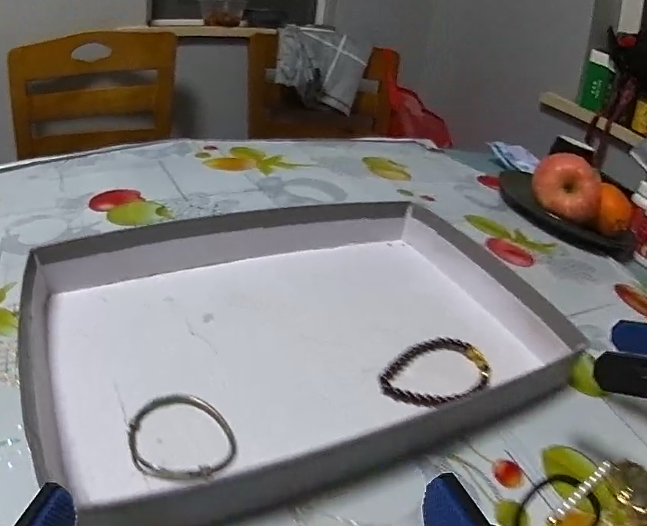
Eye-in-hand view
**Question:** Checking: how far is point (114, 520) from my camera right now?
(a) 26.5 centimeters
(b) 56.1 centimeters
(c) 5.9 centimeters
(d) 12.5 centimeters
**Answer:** d

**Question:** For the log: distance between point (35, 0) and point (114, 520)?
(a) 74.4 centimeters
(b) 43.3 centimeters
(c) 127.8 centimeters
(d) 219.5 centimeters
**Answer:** c

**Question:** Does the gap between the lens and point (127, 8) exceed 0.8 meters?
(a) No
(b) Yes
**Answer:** b

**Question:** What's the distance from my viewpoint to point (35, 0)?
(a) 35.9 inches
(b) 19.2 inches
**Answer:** a

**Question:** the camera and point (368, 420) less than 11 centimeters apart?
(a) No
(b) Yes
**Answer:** a

